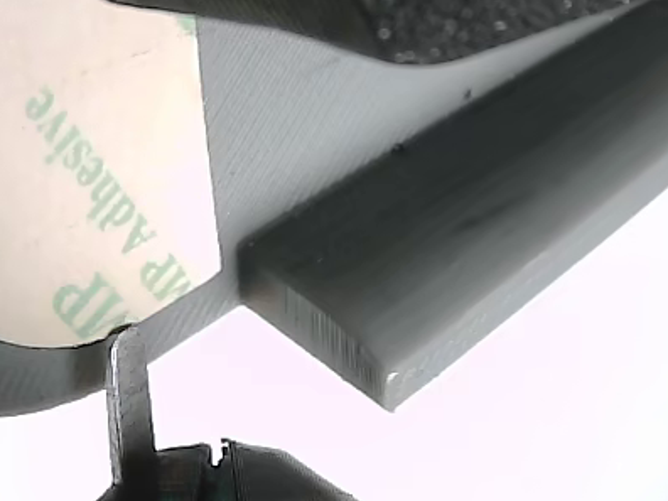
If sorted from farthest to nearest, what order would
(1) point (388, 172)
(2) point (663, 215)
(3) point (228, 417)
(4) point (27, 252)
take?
(2) point (663, 215), (3) point (228, 417), (1) point (388, 172), (4) point (27, 252)

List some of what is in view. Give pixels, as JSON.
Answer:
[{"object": "tan protective film", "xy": [21, 113]}]

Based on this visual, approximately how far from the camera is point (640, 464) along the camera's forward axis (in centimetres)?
49.7

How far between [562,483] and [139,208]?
1.140 feet

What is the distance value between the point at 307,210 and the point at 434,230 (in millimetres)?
13

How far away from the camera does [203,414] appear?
0.736 ft

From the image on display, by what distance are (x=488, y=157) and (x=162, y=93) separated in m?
0.045

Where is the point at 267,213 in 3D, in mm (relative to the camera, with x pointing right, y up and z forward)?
(-7, 4, 118)

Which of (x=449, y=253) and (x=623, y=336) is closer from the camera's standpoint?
(x=449, y=253)

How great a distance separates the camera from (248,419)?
0.238m

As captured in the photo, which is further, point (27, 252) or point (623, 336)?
point (623, 336)

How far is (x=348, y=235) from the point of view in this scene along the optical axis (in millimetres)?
118

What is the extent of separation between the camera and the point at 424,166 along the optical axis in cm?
12.7

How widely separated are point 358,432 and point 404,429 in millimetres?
21

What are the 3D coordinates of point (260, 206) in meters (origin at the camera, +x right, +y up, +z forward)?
(-0.007, 0.004, 0.116)

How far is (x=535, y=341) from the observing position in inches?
12.99

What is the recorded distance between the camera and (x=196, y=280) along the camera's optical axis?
110 mm

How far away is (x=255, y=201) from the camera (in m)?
0.115
